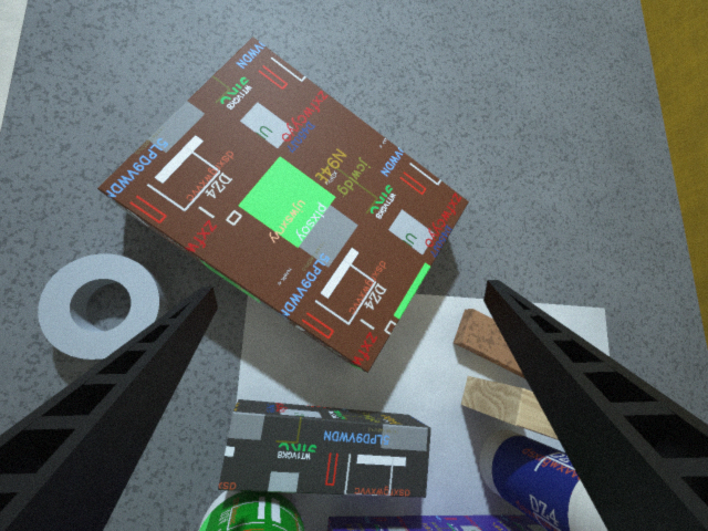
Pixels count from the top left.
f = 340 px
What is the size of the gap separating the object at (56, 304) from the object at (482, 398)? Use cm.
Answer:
22
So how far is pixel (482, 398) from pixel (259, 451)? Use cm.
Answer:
15
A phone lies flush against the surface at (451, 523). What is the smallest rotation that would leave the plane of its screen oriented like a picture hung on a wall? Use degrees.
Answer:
0
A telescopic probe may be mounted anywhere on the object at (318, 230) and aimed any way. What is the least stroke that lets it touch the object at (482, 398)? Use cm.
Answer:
8
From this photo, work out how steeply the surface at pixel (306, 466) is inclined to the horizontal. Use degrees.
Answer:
0
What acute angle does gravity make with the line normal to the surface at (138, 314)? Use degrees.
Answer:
0
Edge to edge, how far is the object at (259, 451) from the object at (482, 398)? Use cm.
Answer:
4
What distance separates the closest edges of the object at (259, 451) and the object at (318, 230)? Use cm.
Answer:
3
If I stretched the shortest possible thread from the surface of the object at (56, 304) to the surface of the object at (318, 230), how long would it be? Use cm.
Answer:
2
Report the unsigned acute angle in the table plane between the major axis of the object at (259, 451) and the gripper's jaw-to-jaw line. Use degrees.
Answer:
9
